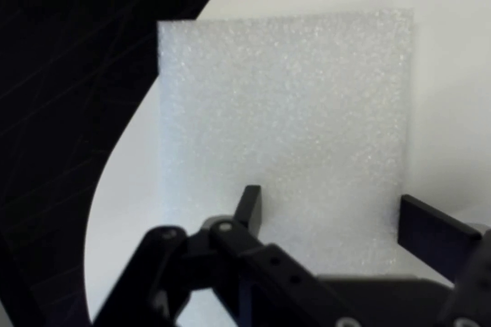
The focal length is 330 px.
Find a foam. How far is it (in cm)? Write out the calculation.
Pixel: (285, 87)
Opposite edges: (161, 145), (405, 141)
Apparent size = √((405 - 161)² + (145 - 141)²) = 244 px
True size ≈ 11.8 cm
Depth = focal length × true size / apparent size = 330 × 11.8 / 244 = 16.0 cm
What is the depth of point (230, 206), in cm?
16.9
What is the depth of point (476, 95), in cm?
13.9
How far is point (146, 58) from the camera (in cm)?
98.6
